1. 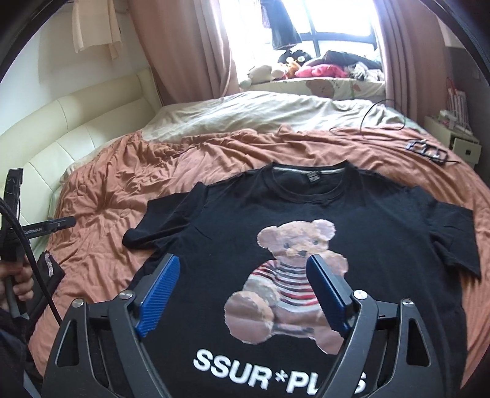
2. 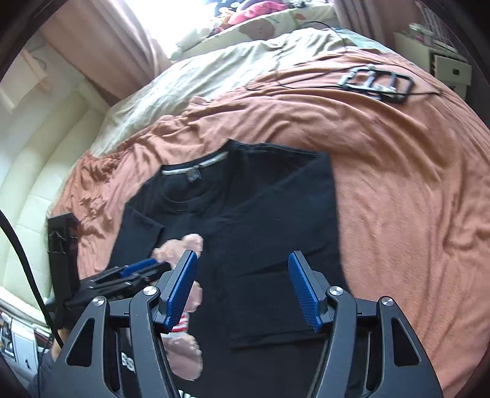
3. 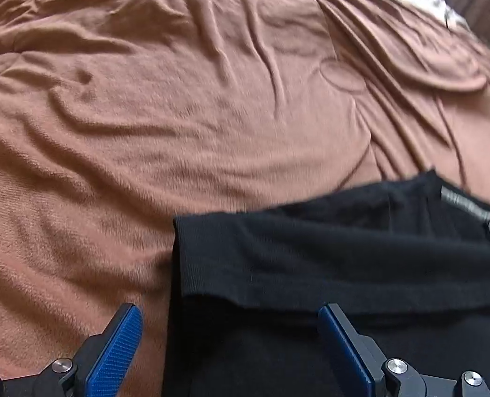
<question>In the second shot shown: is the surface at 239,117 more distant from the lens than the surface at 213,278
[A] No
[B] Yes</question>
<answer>B</answer>
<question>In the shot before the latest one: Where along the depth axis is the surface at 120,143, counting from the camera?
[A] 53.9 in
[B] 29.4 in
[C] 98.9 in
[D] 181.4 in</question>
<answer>B</answer>
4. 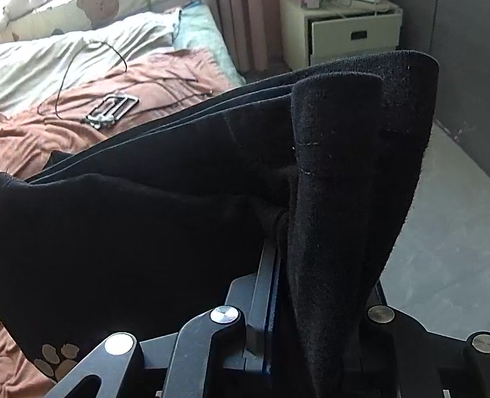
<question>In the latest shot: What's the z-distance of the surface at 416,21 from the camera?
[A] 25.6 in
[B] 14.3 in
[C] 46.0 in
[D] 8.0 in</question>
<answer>C</answer>
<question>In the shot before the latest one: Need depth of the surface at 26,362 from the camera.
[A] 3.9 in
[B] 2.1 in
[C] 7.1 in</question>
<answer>A</answer>
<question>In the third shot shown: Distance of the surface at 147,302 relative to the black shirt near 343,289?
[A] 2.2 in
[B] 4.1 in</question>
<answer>B</answer>
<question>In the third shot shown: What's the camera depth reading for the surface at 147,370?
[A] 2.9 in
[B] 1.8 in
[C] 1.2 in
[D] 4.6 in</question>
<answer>D</answer>
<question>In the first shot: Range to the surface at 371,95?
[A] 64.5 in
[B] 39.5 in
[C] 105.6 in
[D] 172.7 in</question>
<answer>B</answer>
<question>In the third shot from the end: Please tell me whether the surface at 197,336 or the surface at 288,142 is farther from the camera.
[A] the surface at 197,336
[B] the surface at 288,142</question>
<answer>B</answer>
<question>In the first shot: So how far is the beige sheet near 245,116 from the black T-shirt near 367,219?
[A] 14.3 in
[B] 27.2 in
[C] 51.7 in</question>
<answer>B</answer>
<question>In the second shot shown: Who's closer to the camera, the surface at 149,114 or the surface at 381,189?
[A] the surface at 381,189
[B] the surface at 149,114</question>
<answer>A</answer>
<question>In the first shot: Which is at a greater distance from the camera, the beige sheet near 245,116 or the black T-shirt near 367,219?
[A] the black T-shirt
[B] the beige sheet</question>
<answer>B</answer>
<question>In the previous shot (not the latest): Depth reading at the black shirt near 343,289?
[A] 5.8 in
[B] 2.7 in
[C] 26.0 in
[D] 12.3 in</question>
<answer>A</answer>
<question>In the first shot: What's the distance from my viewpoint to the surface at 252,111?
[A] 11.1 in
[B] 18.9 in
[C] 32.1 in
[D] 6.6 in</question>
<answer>C</answer>
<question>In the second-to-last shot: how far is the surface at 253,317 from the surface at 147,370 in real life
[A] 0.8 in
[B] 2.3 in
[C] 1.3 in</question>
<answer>B</answer>
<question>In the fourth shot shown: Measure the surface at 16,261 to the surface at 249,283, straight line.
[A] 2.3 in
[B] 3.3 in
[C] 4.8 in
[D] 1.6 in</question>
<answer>C</answer>
